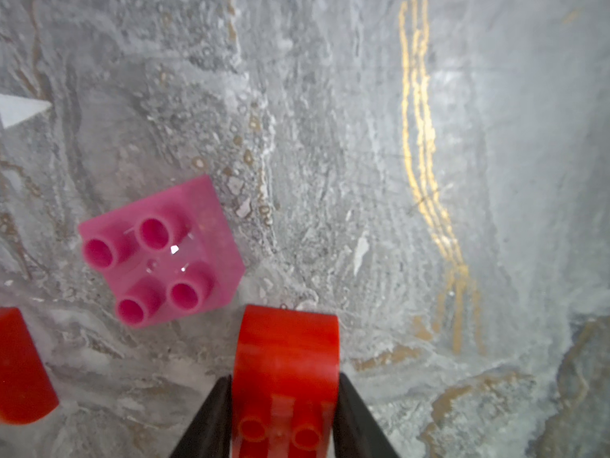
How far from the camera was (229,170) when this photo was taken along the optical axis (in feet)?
0.254

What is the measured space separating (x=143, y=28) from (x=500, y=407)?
0.157m

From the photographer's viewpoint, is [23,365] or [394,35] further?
[23,365]

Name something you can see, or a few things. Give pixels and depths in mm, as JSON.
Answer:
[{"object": "red brick", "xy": [285, 362], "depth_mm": 78}, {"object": "pink brick", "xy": [170, 253], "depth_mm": 63}]

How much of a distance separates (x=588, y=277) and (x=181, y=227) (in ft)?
0.370

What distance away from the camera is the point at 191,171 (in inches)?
3.06

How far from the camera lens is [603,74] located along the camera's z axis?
0.070 m

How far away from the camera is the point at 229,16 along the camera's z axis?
6.6cm

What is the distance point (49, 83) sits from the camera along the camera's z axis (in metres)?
0.071

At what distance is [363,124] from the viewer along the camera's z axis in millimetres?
73

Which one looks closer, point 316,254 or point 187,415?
point 316,254

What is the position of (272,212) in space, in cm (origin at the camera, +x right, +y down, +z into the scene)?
(-1.0, -0.5, 8.1)

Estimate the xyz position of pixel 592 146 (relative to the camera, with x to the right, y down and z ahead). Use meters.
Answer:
(0.071, -0.019, 0.074)

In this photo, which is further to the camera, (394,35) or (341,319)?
(341,319)

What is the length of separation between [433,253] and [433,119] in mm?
35

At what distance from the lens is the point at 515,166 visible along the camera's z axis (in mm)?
76

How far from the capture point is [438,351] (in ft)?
0.308

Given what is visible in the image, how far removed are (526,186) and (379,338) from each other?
0.058 metres
